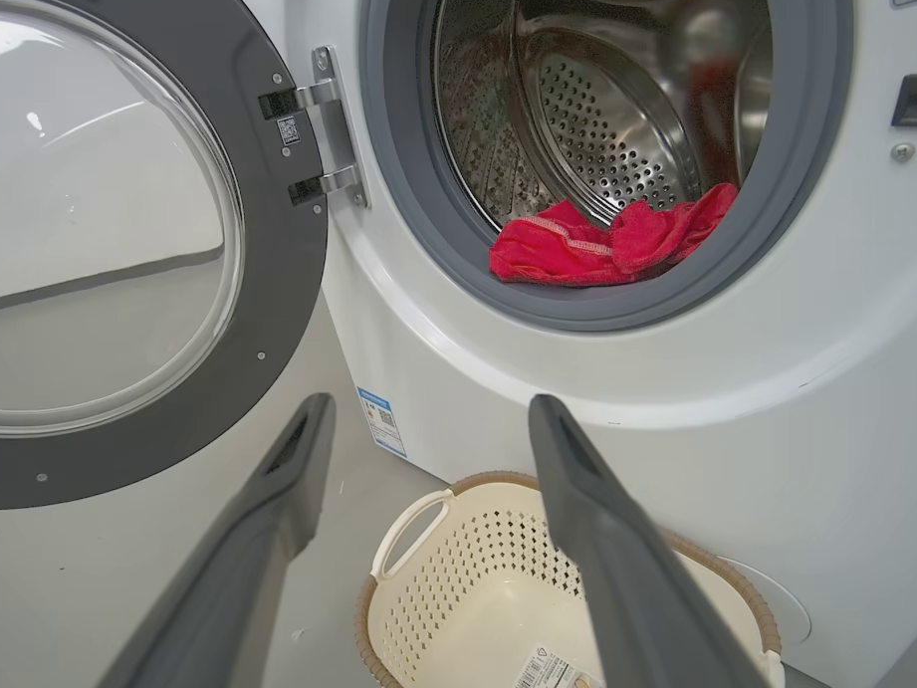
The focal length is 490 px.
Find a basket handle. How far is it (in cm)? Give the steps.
Location: (436, 497)
Endpoints: (372, 573), (447, 489)
Size in pixels = sqrt((447 - 372)^2 + (573 - 489)^2) = 113 px
True size: about 10.0 cm
Distance from the camera = focal length * true size / size in pixels = 490 * 10.0 / 113 = 43.4 cm
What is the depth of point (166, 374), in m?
0.440
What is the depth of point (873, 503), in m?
0.281
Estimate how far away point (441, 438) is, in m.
0.589
